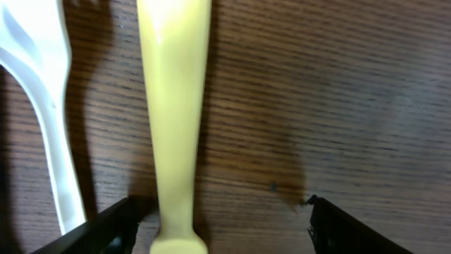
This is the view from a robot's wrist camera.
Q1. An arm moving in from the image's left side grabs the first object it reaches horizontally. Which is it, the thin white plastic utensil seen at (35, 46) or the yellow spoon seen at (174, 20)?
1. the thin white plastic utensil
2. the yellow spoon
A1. 1.

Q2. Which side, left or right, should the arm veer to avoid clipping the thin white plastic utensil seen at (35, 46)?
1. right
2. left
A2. 1.

